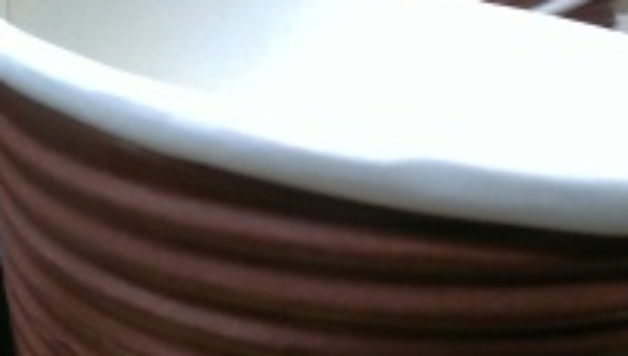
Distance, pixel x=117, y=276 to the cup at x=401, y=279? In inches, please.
About 0.8 in
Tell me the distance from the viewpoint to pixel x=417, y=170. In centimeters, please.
About 4.1 cm
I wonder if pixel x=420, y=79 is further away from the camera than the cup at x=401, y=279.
Yes
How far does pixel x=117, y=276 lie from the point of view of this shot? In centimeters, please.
About 5.0 cm
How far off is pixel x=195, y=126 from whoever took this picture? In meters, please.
About 0.042 m
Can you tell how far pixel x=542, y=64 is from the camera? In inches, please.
About 4.5 in
